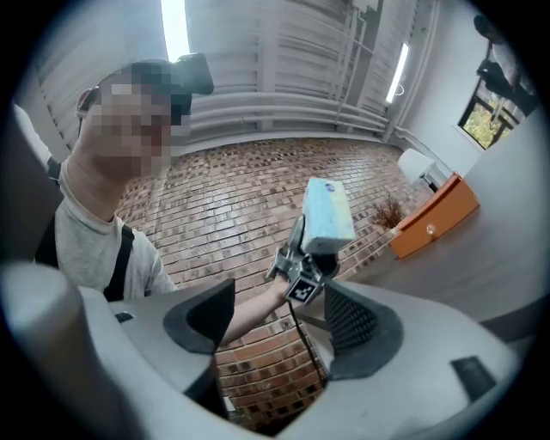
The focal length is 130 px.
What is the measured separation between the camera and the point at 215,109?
1.17 metres

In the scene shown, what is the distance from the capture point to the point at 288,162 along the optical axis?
115.7 cm

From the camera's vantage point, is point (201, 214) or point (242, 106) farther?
point (242, 106)

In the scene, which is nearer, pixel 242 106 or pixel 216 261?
pixel 216 261

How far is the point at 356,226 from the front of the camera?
809 millimetres

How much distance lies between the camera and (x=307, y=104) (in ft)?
4.57

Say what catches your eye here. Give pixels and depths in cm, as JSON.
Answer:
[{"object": "box", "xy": [328, 214], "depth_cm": 21.7}]

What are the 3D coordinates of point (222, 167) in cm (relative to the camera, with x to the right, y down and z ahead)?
(-47.4, -46.0, 105.6)

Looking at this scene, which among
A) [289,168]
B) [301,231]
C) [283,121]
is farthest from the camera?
[283,121]

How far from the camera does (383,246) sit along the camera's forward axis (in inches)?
28.83

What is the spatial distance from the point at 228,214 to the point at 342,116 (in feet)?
7.19

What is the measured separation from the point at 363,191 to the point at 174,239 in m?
1.50

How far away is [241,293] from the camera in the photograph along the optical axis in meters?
0.54

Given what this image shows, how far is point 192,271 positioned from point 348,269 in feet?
2.72

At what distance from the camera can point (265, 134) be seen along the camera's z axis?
1.52 m

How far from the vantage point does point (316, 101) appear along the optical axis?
1.39m

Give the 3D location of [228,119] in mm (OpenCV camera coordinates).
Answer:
(-534, -1115, 1201)

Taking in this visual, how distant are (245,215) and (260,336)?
64.1 centimetres
